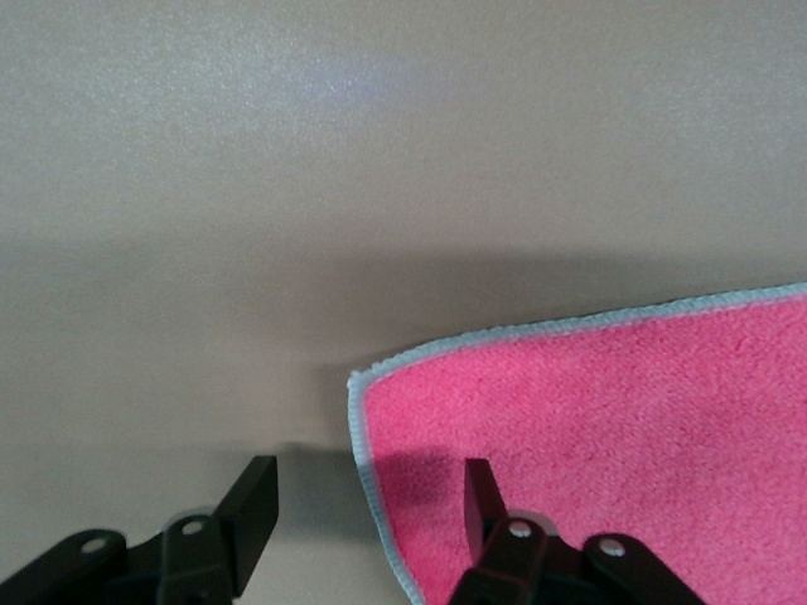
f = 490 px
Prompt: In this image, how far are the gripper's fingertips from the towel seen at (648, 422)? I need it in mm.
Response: 94 mm

